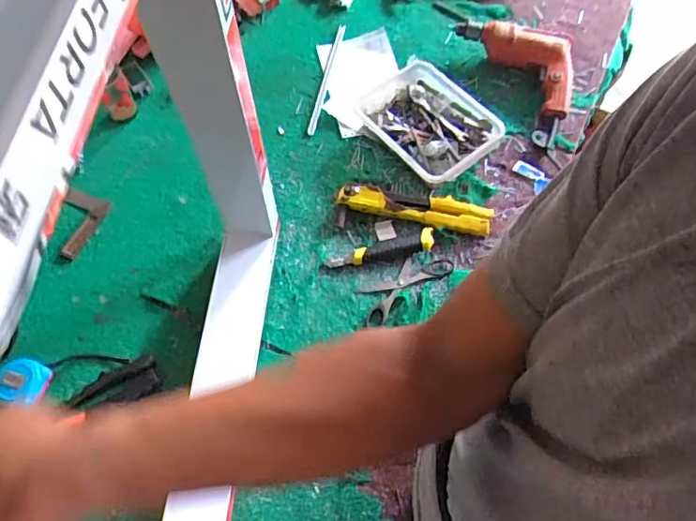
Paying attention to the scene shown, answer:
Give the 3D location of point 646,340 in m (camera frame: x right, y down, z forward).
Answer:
(0.122, 0.033, 0.225)

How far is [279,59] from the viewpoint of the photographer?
1.060 meters

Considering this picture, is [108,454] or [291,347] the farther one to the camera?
[291,347]

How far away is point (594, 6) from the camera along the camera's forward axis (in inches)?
43.49

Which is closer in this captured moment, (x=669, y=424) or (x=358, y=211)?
(x=669, y=424)

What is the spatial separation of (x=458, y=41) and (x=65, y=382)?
0.893 m

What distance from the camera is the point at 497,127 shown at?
2.965ft

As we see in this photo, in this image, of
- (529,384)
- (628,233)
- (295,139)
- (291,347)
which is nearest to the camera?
(628,233)

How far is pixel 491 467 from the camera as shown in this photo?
35.3 centimetres

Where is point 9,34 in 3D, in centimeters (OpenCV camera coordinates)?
(-33.3, -22.3, 54.0)

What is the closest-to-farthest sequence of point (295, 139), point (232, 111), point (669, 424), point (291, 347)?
point (669, 424)
point (232, 111)
point (291, 347)
point (295, 139)

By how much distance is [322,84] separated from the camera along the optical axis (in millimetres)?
1028

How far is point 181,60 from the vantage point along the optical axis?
52.7 centimetres

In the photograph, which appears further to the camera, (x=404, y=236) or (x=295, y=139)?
(x=295, y=139)

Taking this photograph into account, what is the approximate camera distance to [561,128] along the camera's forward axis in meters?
0.959

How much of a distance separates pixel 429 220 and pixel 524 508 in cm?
60.2

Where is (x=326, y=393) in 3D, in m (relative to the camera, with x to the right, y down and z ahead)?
(-0.013, 0.084, 0.349)

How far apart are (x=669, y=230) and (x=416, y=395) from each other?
0.591 feet

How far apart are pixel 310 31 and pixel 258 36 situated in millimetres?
107

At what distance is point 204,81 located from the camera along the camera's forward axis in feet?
1.832

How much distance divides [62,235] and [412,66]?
0.664 meters

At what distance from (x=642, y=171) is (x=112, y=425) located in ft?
1.057

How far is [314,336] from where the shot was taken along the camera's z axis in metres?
0.828
